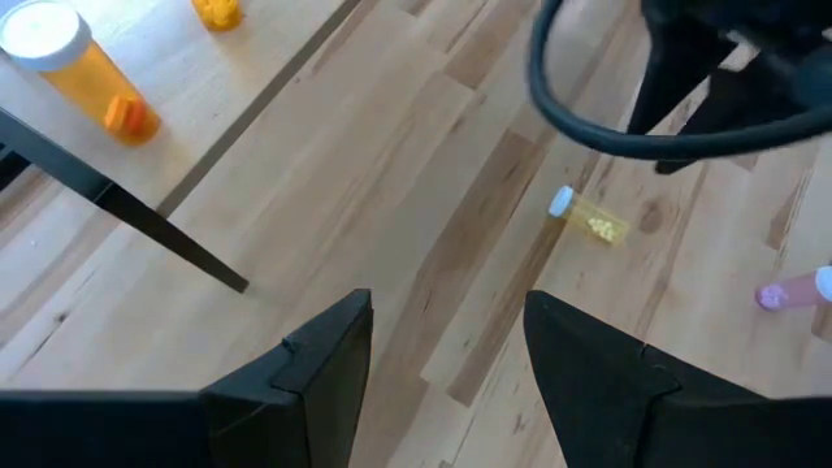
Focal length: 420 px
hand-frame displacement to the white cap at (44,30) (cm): left: 14.2, up: 7.4, forward: 6.6
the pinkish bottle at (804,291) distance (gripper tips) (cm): 35.5
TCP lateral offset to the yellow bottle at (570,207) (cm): right: 12.3
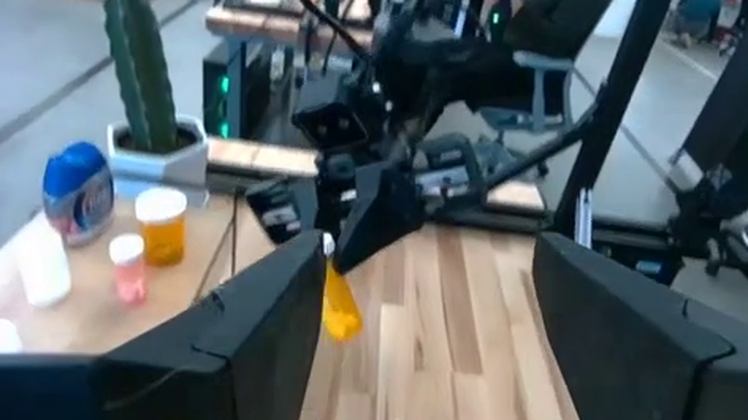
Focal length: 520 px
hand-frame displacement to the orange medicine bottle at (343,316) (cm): left: 4.3, down: 15.0, forward: 18.5
